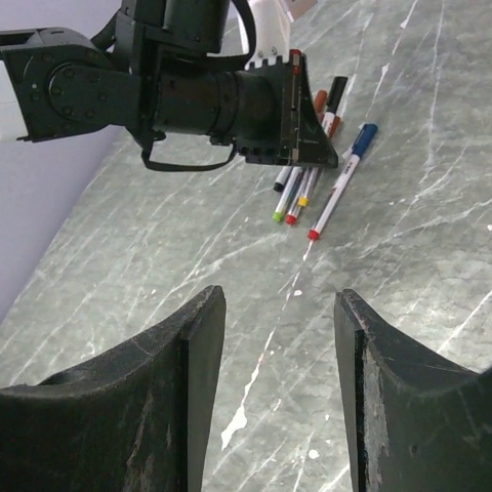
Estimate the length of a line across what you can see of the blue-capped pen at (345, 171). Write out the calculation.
Physical size ≈ 14.0 cm
Opposite edges: (310, 238), (372, 123)
Size in pixels = sqrt((372 - 310)^2 + (238 - 123)^2) = 131 px
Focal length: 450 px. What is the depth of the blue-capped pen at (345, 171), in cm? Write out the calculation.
Depth = focal length * physical size / size in pixels = 450 * 14.0 / 131 = 48.1 cm
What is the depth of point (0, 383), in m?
0.608
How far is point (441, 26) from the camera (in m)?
0.501
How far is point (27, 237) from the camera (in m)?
0.716
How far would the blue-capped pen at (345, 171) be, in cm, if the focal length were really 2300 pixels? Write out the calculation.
Depth = focal length * physical size / size in pixels = 2300 * 14.0 / 131 = 245.8 cm
